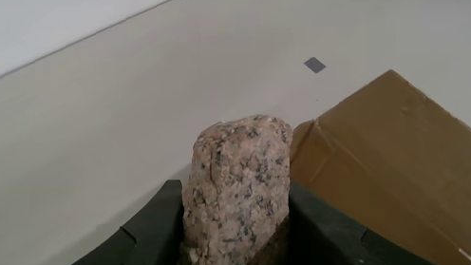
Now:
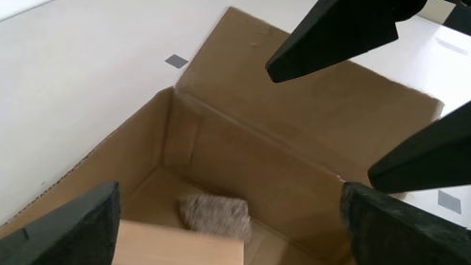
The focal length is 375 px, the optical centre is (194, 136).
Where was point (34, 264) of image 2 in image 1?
on the gripper
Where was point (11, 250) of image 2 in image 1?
on the gripper
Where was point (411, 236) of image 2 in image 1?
on the gripper
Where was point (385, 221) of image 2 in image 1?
on the gripper
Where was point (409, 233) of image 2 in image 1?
on the gripper
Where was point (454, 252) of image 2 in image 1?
on the gripper
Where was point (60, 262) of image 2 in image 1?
on the gripper
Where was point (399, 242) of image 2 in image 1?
on the gripper
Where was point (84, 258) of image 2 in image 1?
on the gripper
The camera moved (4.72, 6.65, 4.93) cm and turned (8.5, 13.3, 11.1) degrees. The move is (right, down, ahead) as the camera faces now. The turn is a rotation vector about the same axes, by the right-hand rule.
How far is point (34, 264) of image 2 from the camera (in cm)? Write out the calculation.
Same point in image 1: it moves with the camera, so can't triangulate
Depth ≈ 6.1 cm
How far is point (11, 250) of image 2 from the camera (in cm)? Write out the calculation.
Same point in image 1: it moves with the camera, so can't triangulate
Depth ≈ 6.5 cm
